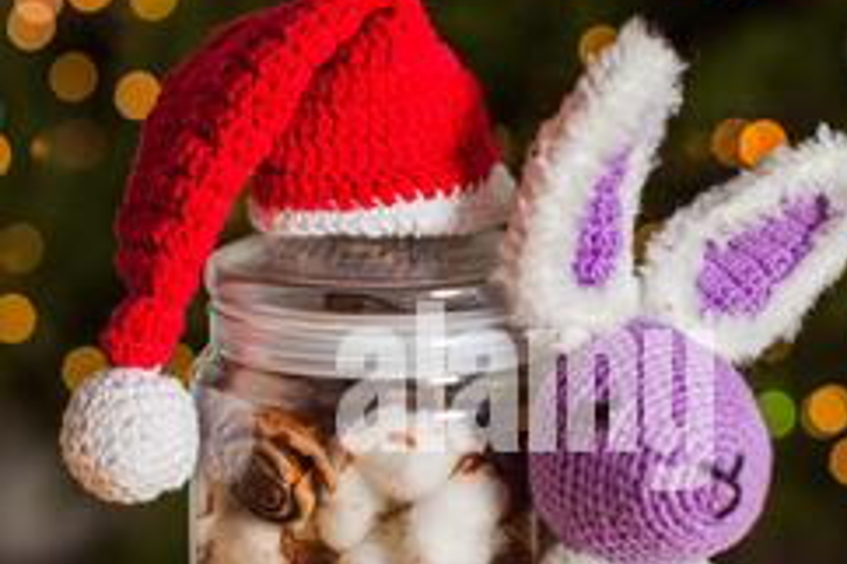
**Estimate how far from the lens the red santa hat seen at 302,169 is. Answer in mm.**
869 millimeters

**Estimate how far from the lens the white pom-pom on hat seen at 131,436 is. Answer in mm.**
853 millimeters

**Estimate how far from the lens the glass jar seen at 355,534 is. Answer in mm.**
877 millimeters

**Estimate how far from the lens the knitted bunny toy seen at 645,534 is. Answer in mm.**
843 millimeters

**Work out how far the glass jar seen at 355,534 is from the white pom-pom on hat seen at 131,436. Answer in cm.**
6.6 centimeters

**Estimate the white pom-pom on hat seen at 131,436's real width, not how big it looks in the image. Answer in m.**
0.036 meters

